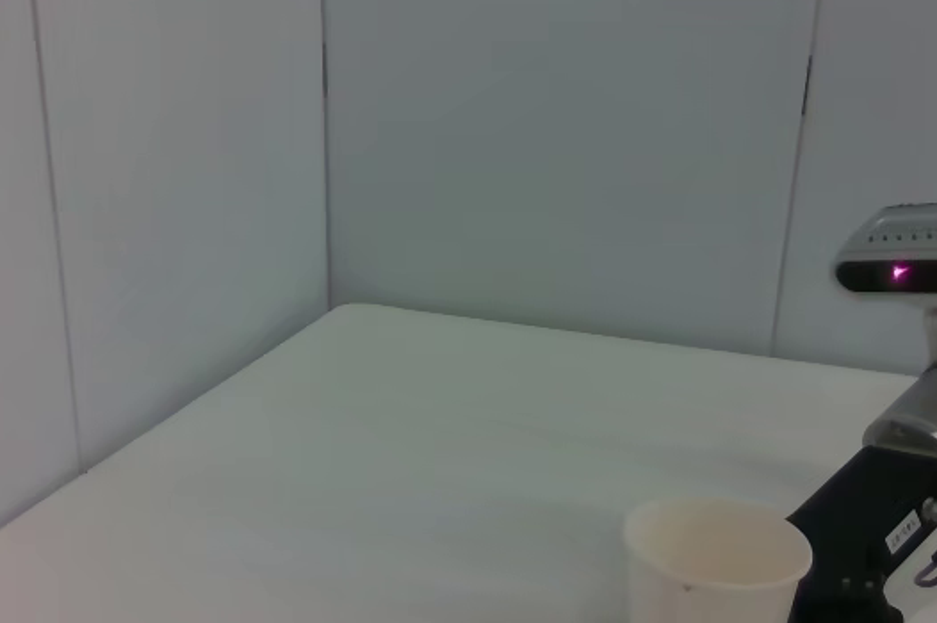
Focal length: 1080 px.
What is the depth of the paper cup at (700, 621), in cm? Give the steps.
True size ~ 6.5 cm
Edges: (627, 621), (786, 621)
Size in the image = 786 - 627 = 159 px
Depth = focal length * true size / size in the image = 1080 * 6.5 / 159 = 44.2 cm
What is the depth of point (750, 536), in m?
0.459
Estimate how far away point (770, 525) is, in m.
0.456
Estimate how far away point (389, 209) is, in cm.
96.6
